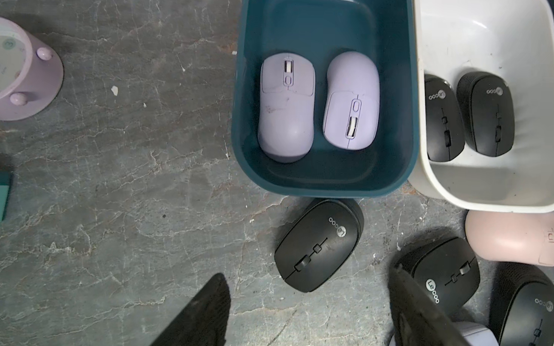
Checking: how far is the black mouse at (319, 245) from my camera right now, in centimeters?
Somewhere near 24.0 cm.
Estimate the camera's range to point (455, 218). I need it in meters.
Roughly 0.269 m from the viewpoint.
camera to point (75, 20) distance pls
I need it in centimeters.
I'd estimate 29.7 cm.
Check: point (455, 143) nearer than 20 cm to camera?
no
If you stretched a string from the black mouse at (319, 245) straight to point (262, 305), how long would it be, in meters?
Somewhere around 0.081 m.
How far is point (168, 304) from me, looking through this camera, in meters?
That's 0.264 m.
